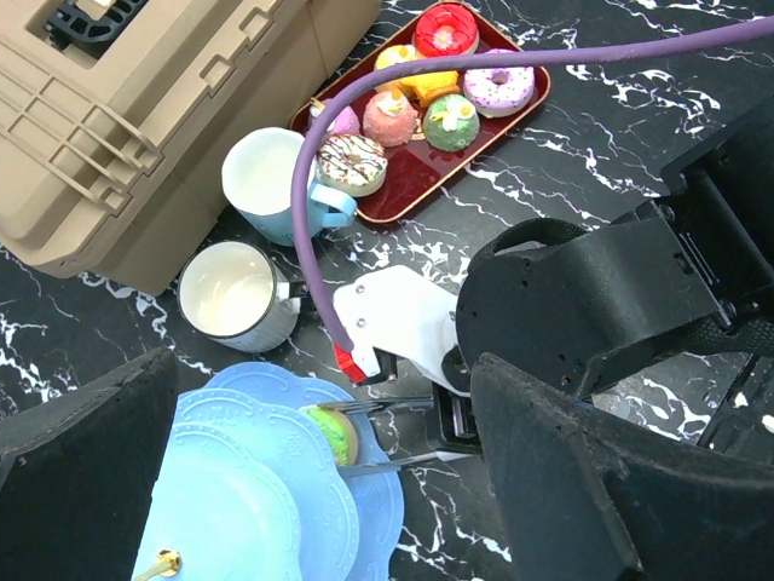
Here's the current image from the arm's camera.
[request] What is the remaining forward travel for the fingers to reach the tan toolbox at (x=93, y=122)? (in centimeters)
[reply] 24.0
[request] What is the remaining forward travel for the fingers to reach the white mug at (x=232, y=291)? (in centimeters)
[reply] 20.6
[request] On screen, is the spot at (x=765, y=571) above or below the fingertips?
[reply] below
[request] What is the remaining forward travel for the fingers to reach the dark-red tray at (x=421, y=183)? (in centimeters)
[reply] 34.5
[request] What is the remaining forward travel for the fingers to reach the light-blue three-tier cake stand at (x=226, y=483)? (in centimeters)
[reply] 2.4
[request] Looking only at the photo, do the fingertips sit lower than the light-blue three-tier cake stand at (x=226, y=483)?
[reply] no
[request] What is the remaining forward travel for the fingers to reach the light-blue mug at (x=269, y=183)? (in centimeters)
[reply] 27.7
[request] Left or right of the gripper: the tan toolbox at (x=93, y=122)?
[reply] left
